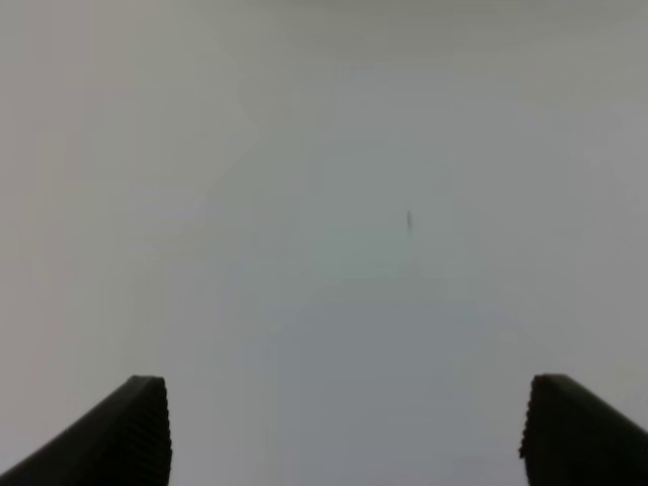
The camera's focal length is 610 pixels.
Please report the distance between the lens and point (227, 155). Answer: Approximately 400 mm
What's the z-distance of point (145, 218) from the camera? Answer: Approximately 383 mm
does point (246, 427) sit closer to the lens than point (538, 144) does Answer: Yes
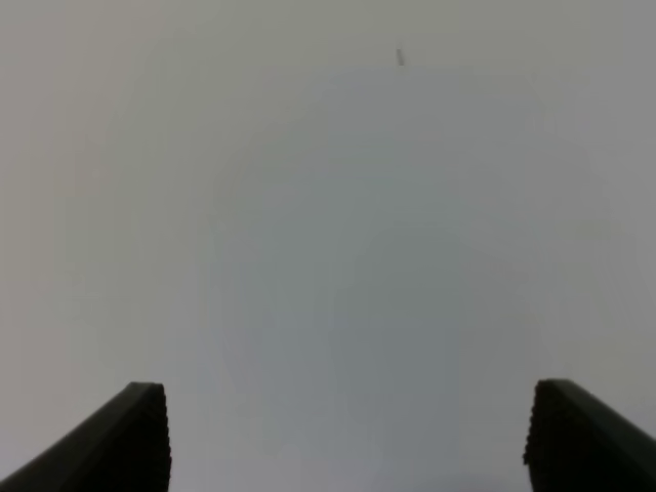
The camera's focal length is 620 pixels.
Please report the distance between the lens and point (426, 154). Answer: Approximately 299 mm
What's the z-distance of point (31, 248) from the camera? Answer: Approximately 318 mm
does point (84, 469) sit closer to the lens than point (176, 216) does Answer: Yes
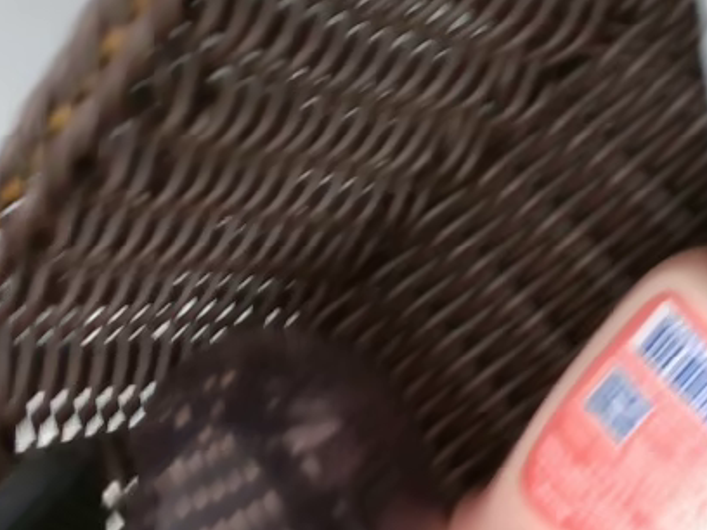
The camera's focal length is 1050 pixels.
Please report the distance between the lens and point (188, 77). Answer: Approximately 175 mm
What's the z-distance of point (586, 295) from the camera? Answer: Approximately 215 mm
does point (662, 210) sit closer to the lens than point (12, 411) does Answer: Yes
